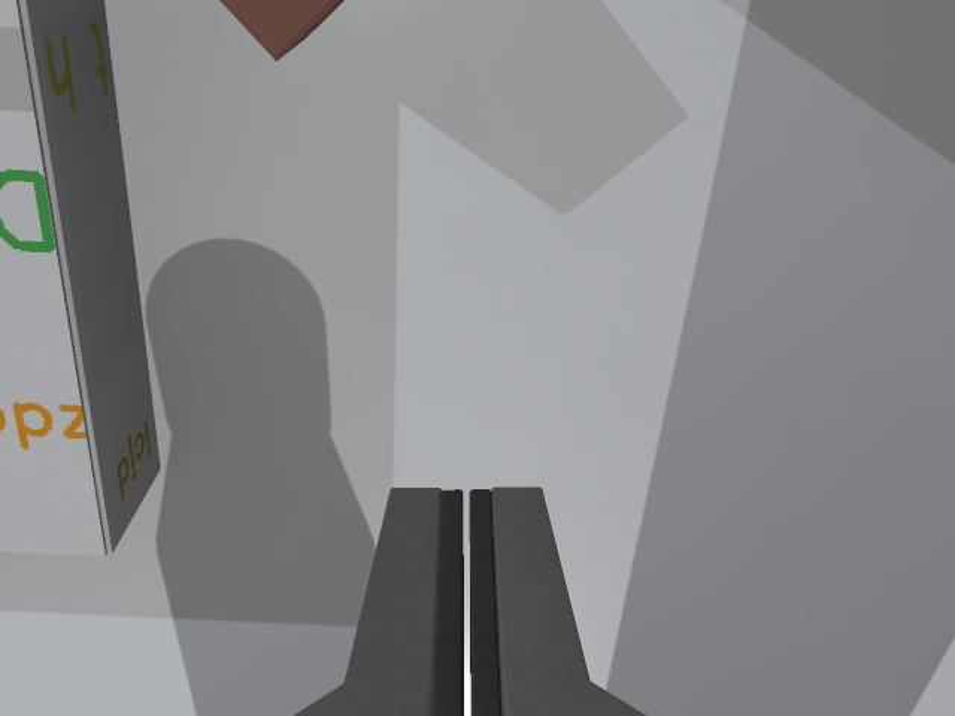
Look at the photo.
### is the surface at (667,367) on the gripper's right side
yes

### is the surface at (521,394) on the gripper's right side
yes

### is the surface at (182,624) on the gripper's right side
no

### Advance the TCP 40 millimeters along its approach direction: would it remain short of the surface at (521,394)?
yes

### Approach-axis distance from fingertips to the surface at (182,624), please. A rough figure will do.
approx. 9 centimeters

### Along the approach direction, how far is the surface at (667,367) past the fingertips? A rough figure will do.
approx. 9 centimeters

